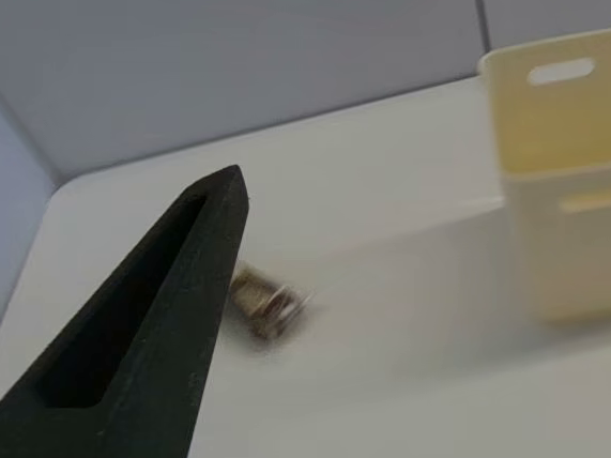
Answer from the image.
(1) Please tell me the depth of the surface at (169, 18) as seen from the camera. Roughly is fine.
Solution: That's 0.58 m.
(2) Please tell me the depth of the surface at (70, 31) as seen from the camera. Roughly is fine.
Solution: That's 0.59 m.
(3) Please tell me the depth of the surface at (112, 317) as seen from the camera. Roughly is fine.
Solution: That's 0.09 m.
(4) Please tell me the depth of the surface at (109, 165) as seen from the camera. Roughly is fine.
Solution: That's 0.68 m.
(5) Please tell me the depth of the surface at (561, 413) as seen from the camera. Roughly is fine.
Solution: That's 0.36 m.
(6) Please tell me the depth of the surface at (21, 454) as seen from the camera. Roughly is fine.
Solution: That's 0.07 m.
